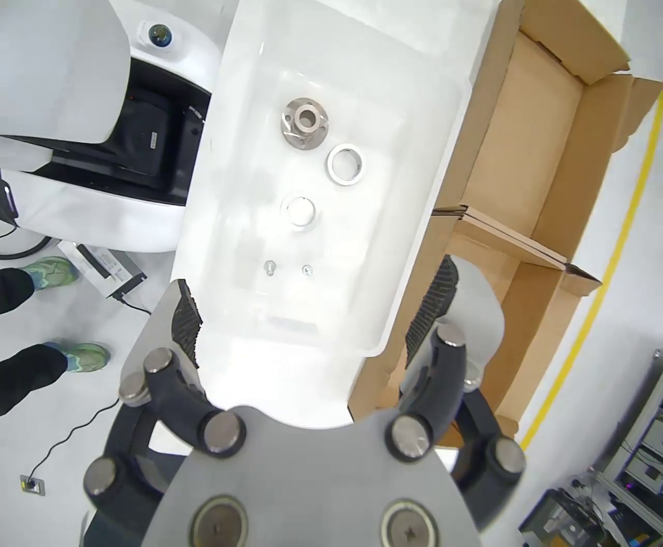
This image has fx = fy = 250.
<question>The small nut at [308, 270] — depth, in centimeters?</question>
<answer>~33.0 cm</answer>
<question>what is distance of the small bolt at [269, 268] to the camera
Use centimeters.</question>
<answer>~32.2 cm</answer>
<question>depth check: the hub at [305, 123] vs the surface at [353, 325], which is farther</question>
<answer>The surface at [353, 325]</answer>
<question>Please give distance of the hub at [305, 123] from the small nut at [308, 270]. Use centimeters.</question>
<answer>~17.5 cm</answer>
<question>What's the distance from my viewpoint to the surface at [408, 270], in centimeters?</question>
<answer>~25.1 cm</answer>
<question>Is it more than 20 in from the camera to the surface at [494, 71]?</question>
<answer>No</answer>
